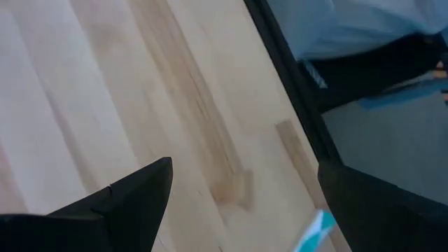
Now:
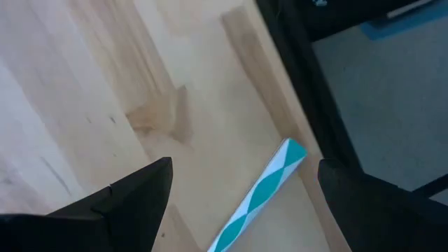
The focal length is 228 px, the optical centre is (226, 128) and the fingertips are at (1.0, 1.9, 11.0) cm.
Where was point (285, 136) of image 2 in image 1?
[318, 207]
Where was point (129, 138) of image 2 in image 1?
[210, 207]
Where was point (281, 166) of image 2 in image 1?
[318, 230]
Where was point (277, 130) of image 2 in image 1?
[313, 202]
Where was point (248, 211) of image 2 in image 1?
out of view
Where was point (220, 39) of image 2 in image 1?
[275, 139]
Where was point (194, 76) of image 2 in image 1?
[258, 164]
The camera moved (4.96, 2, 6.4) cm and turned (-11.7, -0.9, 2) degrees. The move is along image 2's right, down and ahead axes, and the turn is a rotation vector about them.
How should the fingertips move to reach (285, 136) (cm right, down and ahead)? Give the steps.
Match in image 1: (318, 207)
Lens distortion: small
Without the rotation = (318, 207) rotated by (11.7, 0.9, -2) degrees = (320, 155)
Shift in x = 320 - 285 = 35 px
Pixels from centre = 320 - 226 = 94 px
Depth = (focal length * move right - pixels from centre * move ahead) / shift = (228 * 4.96 - 94 * 6.4) / 35 = (1130.88 - 601.6) / 35 = 529.28 / 35 = 15.1 cm
Right of the camera = (x - centre x) * depth / focal length = (285 - 226) * 15.1 / 228 = 3.9 cm
Down from the camera = (y - centre y) * depth / focal length = (136 - 128) * 15.1 / 228 = 0.5 cm
Offset = (right, down, depth) - fingertips = (3.9, 0.5, 15.1) - (1.0, 1.9, 11.0) = (2.9, -1.4, 4.1) cm
Between the fingers? no
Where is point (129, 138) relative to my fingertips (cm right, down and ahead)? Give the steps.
Match in image 1: (210, 207)
Lens distortion: small
Without the rotation = (210, 207) rotated by (11.7, 0.9, -2) degrees = (216, 158)
Shift in x = 216 - 129 = 87 px
Pixels from centre = 216 - 226 = -10 px
Depth = (focal length * move right - pixels from centre * move ahead) / shift = (228 * 4.96 - (-10) * 6.4) / 87 = (1130.88 - (-64)) / 87 = 1194.88 / 87 = 13.7 cm
Right of the camera = (x - centre x) * depth / focal length = (129 - 226) * 13.7 / 228 = -5.8 cm
Down from the camera = (y - centre y) * depth / focal length = (138 - 128) * 13.7 / 228 = 0.6 cm
Offset = (right, down, depth) - fingertips = (-5.8, 0.6, 13.7) - (1.0, 1.9, 11.0) = (-6.8, -1.3, 2.7) cm
Between the fingers? no
